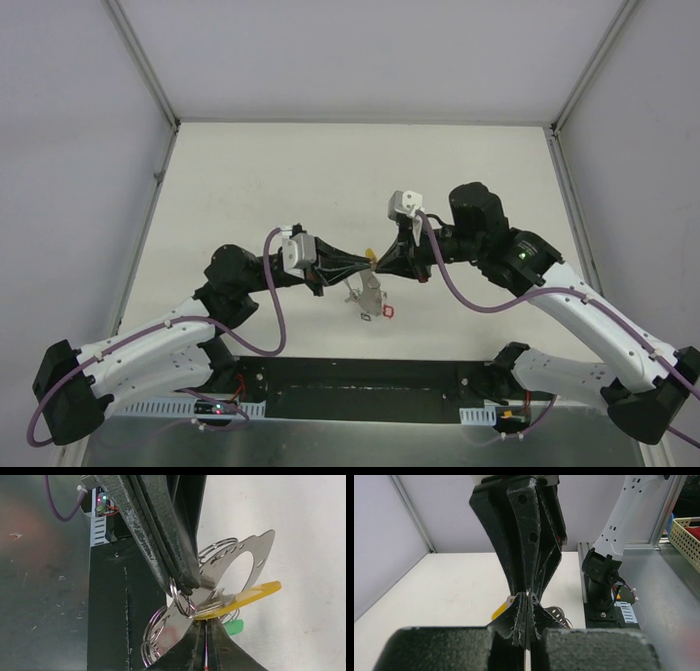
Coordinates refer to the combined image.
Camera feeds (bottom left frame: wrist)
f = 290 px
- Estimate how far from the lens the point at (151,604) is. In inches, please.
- Depth: 17.5 inches.
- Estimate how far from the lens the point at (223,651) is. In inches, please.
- Depth: 3.6 inches.
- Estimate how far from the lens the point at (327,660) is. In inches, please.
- Depth: 13.5 inches.
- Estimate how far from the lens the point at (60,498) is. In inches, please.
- Depth: 22.8 inches.
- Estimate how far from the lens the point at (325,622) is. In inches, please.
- Depth: 14.2 inches.
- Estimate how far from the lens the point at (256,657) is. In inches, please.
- Depth: 14.6 inches.
